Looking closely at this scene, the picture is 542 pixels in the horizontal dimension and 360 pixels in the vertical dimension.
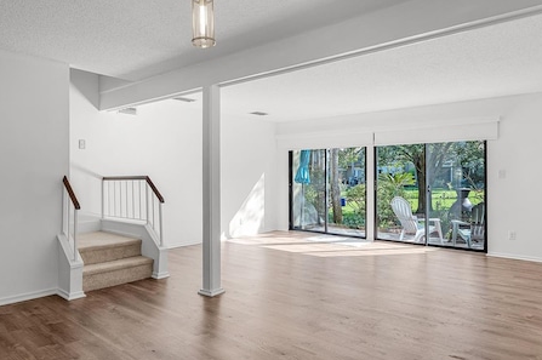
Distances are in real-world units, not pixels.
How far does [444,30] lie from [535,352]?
7.70ft

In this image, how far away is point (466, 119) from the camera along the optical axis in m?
6.80

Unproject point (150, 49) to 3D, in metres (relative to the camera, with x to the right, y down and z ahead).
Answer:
(-1.20, -1.30, 3.96)

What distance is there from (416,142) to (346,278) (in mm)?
3427

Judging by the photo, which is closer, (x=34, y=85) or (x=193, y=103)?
(x=34, y=85)

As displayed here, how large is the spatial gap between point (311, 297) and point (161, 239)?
1986mm

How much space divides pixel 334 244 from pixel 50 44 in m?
5.65

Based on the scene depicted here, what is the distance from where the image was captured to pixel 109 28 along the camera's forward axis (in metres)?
3.39

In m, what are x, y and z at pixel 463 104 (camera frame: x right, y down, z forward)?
(3.16, -1.23, 6.86)

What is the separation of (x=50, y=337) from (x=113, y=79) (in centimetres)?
376

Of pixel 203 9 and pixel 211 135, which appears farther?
pixel 211 135

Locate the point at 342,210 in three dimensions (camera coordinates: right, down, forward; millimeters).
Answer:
(1531, 662, 8794)

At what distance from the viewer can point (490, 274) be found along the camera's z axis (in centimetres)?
530

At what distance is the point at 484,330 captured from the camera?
11.0 feet

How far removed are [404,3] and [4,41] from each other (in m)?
3.51

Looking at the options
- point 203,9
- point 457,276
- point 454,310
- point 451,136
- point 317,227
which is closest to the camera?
point 203,9

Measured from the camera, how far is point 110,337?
306 cm

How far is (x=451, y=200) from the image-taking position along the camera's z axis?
7229 millimetres

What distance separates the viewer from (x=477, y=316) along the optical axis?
367cm

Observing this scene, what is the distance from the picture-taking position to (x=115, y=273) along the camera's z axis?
15.0 feet

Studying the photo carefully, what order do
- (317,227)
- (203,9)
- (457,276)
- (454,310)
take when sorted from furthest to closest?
(317,227), (457,276), (454,310), (203,9)

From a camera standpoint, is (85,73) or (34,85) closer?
(34,85)

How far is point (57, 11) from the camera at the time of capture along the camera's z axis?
3.01 meters
